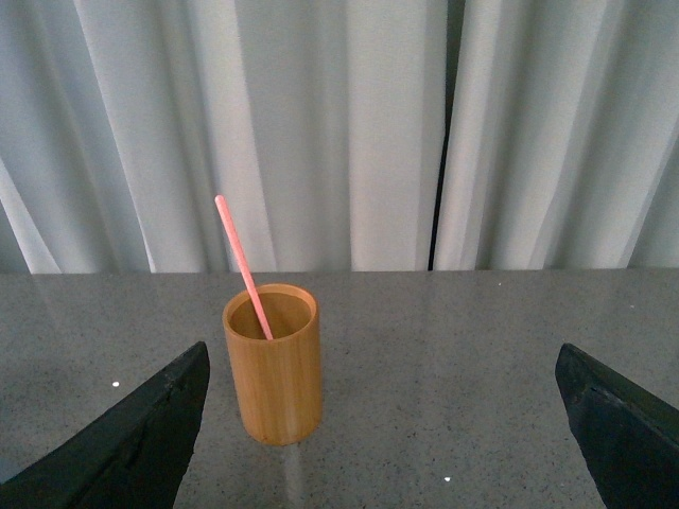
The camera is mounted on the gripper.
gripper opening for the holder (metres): 0.075
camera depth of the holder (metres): 0.338
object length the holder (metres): 0.147
